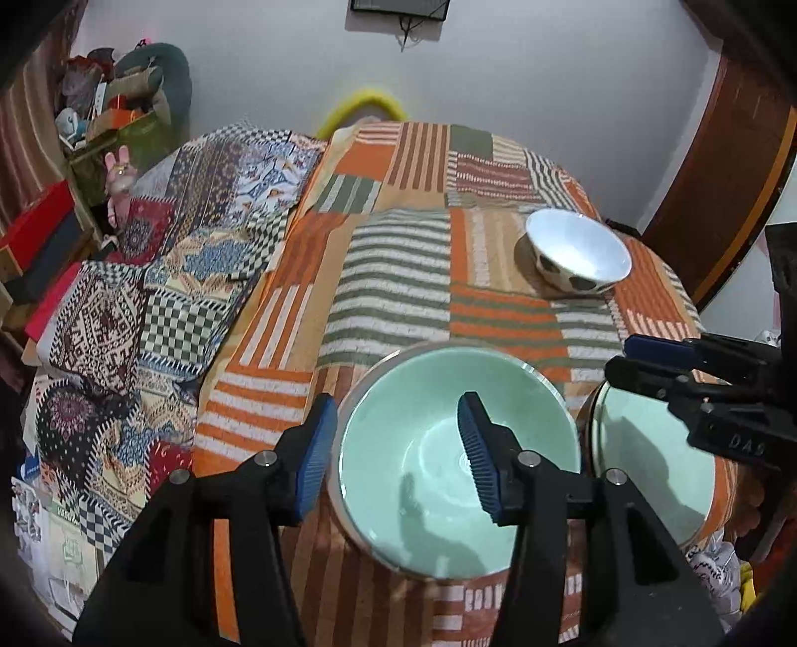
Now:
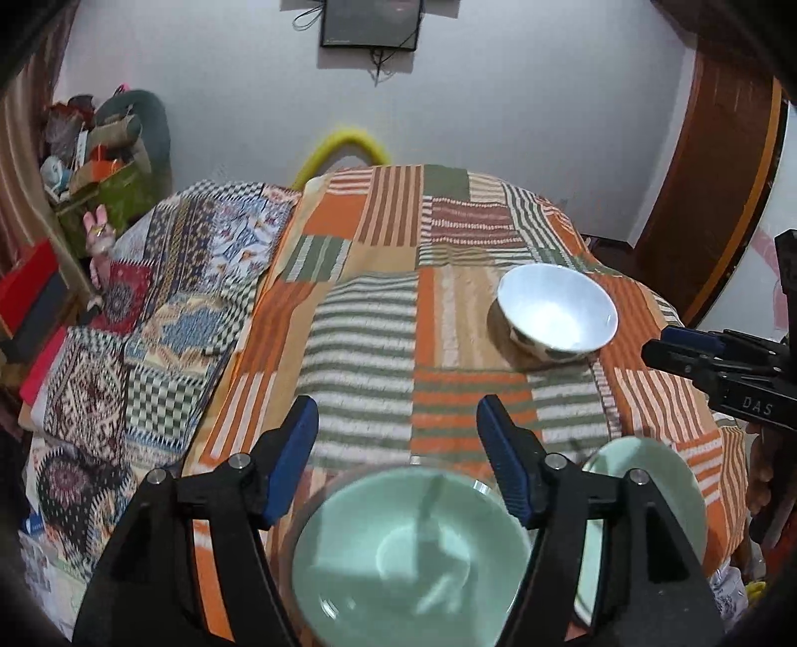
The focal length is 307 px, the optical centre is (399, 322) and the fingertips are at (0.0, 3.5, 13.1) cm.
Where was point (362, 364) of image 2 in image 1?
[402, 275]
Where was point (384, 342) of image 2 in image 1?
[422, 260]
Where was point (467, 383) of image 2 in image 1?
[498, 301]
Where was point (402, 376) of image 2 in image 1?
[439, 289]
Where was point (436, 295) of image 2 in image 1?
[467, 228]
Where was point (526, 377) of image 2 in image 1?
[550, 303]
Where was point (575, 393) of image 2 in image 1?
[594, 321]
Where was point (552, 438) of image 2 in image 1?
[576, 355]
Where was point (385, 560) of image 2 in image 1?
[426, 452]
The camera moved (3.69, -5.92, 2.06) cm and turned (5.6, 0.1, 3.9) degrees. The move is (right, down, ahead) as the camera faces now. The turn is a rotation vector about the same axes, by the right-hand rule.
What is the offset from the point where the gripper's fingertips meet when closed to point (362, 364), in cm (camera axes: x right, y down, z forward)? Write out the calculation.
Same point in image 1: (402, 275)
Lens distortion: small
Corrected for the turn = (402, 275) rotated by (-5.6, -0.1, -3.9) degrees = (399, 305)
Shift in y = 305 - 364 = -59 px
Pixels from centre = 305 - 322 = -17 px
Depth = (focal length * move down - pixels from centre * move ahead) / shift = (307 * (-5.92) - (-17) * 2.06) / (-59) = (-1817.44 - (-35.02)) / (-59) = -1782.42 / (-59) = 30.2 cm
Right of the camera = (x - centre x) * depth / focal length = (362 - 399) * 30.2 / 307 = -3.6 cm
Down from the camera = (y - centre y) * depth / focal length = (364 - 322) * 30.2 / 307 = 4.1 cm
From the fingertips = (right, down, depth) - fingertips = (-3.6, 4.1, 30.2) - (0.0, 3.5, 13.1) = (-3.6, 0.6, 17.1) cm
Would closing now pinch that exact spot? no
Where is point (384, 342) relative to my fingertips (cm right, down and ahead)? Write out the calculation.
Same point in image 1: (422, 260)
Lens distortion: small
Corrected for the turn = (422, 260) rotated by (-5.6, -0.1, -3.9) degrees = (418, 289)
Shift in y = 289 - 342 = -53 px
Pixels from centre = 289 - 322 = -33 px
Depth = (focal length * move down - pixels from centre * move ahead) / shift = (307 * (-5.92) - (-33) * 2.06) / (-53) = (-1817.44 - (-67.98)) / (-53) = -1749.46 / (-53) = 33.0 cm
Right of the camera = (x - centre x) * depth / focal length = (384 - 399) * 33.0 / 307 = -1.6 cm
Down from the camera = (y - centre y) * depth / focal length = (342 - 322) * 33.0 / 307 = 2.1 cm
From the fingertips = (right, down, depth) - fingertips = (-1.6, 2.1, 33.0) - (0.0, 3.5, 13.1) = (-1.6, -1.4, 19.9) cm
Would closing now pinch that exact spot? no
